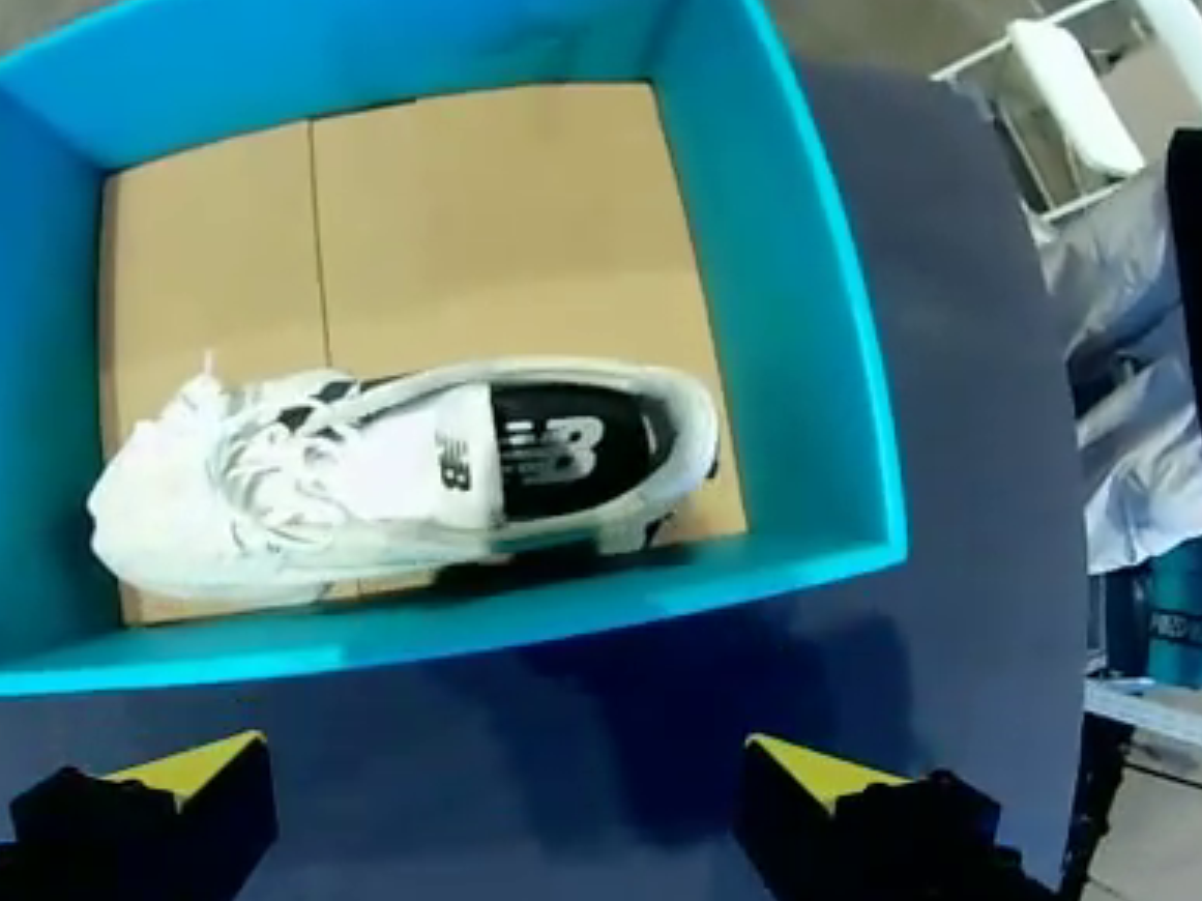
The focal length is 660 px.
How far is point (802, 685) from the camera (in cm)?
34.8
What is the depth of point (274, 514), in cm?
23.7
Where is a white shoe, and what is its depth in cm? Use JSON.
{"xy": [408, 476], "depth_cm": 23.6}
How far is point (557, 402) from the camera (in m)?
0.25
